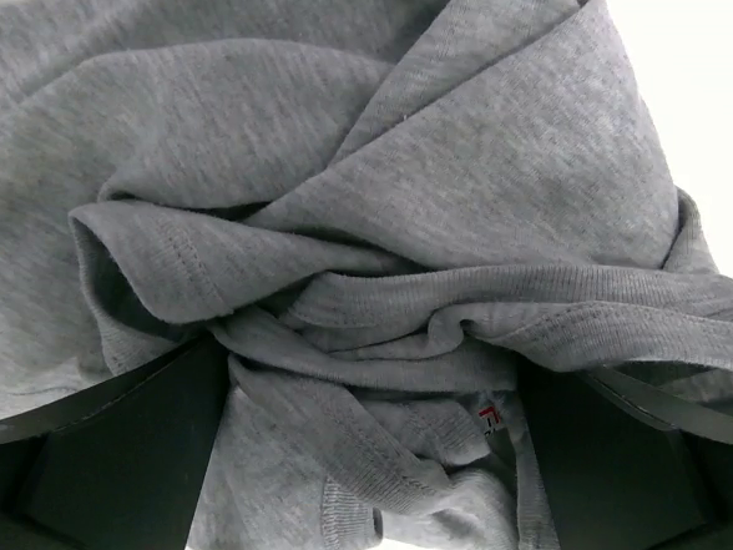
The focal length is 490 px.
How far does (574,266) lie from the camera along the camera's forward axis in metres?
0.097

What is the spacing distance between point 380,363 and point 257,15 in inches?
3.29

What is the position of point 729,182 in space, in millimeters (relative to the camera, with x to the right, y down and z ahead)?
(104, -26, 137)

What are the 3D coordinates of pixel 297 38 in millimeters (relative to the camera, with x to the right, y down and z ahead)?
(-16, -55, 114)

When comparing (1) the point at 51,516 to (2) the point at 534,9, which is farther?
(2) the point at 534,9

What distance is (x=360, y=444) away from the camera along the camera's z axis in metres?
0.107

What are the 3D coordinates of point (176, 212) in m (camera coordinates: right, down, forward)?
(-0.039, -0.013, 0.102)

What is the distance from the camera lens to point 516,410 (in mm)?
122

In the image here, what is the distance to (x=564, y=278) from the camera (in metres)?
0.098

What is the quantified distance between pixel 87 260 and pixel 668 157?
0.491ft

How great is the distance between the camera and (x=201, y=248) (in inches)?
3.81

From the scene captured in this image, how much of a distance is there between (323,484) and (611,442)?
0.220ft

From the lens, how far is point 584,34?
0.098 m

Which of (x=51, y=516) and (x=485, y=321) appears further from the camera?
(x=485, y=321)

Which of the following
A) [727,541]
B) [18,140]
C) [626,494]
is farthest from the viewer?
[18,140]

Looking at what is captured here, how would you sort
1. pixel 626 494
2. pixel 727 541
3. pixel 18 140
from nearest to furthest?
pixel 727 541
pixel 626 494
pixel 18 140

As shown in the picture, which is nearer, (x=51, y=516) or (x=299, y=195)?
(x=51, y=516)

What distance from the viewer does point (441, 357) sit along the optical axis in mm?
110

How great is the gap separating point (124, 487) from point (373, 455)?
4.9 cm

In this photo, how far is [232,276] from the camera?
0.322 feet

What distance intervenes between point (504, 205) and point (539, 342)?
2.9 centimetres

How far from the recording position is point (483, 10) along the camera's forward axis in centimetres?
9.8
